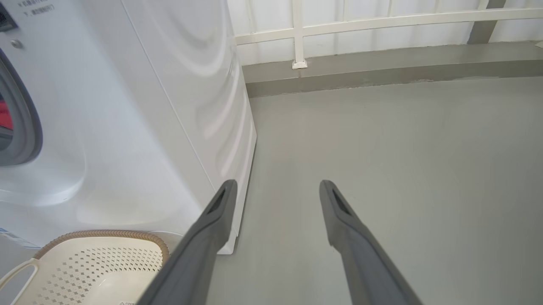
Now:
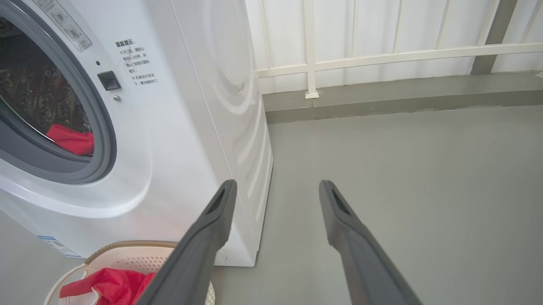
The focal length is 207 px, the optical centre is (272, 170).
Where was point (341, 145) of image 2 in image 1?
[330, 119]
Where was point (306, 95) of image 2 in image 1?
[293, 65]
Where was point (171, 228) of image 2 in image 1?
[129, 215]
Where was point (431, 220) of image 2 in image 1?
[425, 199]
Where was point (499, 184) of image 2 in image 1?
[497, 159]
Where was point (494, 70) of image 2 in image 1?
[491, 39]
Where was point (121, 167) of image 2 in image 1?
[51, 145]
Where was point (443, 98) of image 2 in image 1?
[439, 68]
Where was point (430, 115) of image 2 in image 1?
[425, 87]
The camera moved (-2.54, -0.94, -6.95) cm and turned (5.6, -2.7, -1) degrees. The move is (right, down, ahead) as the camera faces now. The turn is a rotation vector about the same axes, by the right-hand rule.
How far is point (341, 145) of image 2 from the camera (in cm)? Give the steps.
Same point in image 1: (330, 119)
Lens distortion: small
With the camera's turn undone = (330, 119) rotated by (-5.6, 2.7, 1) degrees = (340, 141)
Shift in y = 141 - 145 = -4 px, too small to triangulate
Depth by eye: about 89.6 cm
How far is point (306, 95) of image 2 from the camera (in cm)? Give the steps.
Same point in image 1: (293, 65)
Lens distortion: small
With the camera's turn undone = (293, 65) rotated by (-5.6, 2.7, 1) degrees = (303, 89)
Shift in y = 89 - 95 = -6 px, too small to triangulate
Depth by eye: about 115.5 cm
